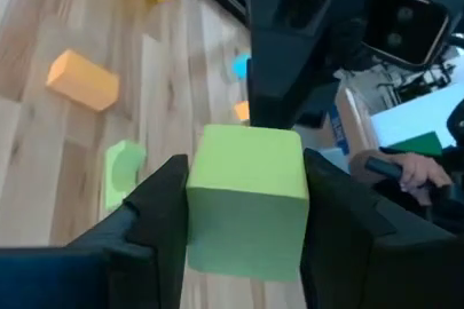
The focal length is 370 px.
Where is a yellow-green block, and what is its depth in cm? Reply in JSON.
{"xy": [246, 199], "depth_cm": 9.0}
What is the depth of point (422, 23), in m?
0.214
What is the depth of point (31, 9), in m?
0.372
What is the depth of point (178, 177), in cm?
8.8
